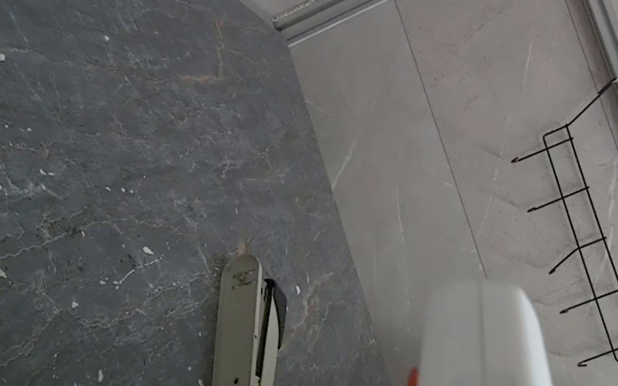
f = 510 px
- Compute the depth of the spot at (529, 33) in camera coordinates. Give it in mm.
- 747 mm
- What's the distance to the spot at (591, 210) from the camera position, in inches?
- 26.6 in
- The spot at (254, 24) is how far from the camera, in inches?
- 31.3 in
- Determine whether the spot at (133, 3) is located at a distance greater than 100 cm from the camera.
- no
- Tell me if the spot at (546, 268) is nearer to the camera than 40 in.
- yes
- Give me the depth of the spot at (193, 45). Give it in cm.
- 62.5 cm
